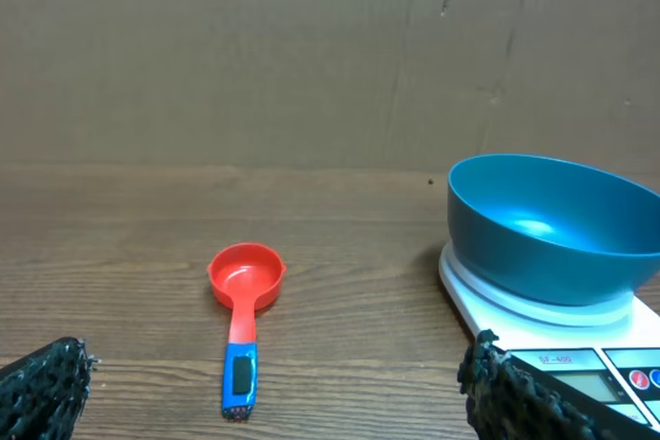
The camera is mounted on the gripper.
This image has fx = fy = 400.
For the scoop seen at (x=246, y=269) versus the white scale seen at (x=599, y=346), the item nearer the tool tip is the scoop.
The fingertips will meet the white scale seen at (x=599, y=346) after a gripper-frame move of 9 inches right, 5 inches down and 6 inches forward.
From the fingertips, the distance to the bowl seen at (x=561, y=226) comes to 15 inches.
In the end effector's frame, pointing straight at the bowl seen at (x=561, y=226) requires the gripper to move down.
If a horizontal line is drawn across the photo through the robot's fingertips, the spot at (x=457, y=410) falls below it.
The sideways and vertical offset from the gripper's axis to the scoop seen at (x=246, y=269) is 1 inch left and 5 inches down.
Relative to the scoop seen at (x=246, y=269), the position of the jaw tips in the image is lower.
